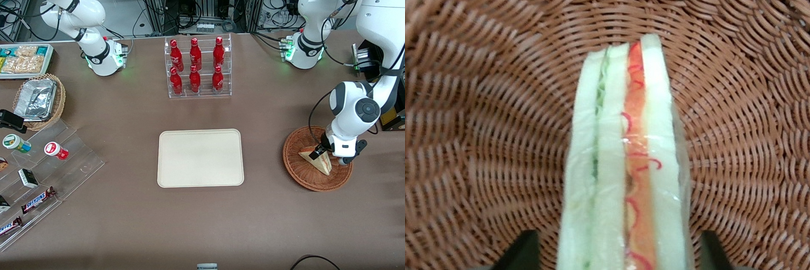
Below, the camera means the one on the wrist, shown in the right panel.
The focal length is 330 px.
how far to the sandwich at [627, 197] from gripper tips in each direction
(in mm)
right by 4 / up by 32 / back by 27
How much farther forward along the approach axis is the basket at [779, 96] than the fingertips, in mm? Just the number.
62
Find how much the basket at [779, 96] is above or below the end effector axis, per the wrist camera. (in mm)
up by 68
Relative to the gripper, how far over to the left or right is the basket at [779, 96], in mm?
right by 99
